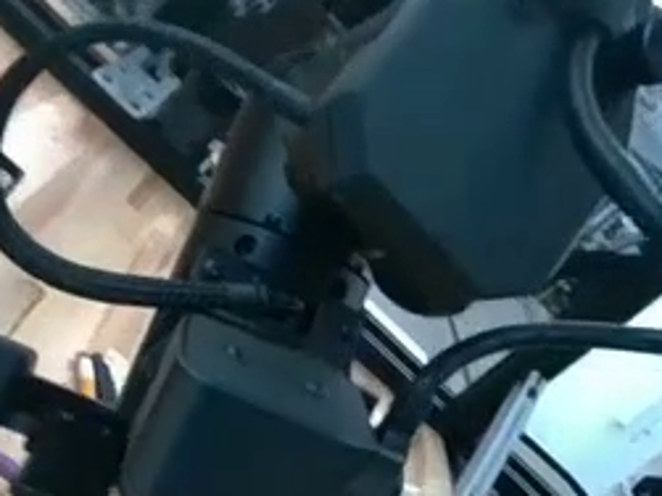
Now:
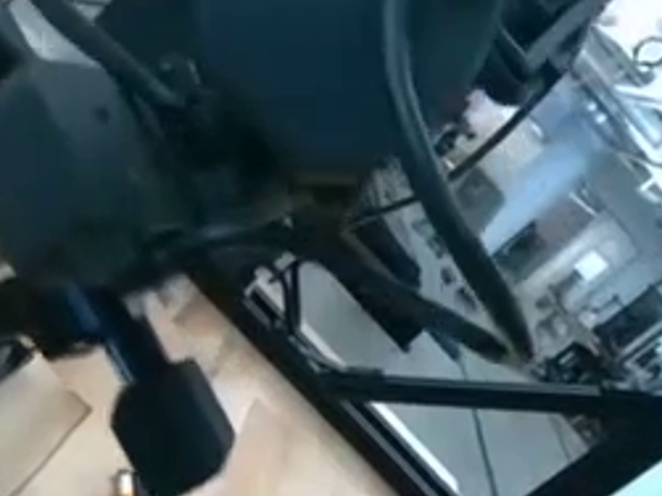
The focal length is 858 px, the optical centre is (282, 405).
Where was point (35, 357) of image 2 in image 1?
out of view
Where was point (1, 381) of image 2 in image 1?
out of view
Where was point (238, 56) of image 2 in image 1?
moved
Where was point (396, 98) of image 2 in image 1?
moved
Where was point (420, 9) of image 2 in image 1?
moved
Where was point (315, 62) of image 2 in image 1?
moved
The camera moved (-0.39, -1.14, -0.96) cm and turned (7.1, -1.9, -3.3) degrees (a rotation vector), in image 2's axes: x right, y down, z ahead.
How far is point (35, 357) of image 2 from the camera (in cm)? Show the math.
Same point in image 1: out of view, so can't triangulate
Depth by eye ≈ 44.0 cm
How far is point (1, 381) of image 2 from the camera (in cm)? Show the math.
Same point in image 1: out of view, so can't triangulate
Depth by eye ≈ 40.4 cm
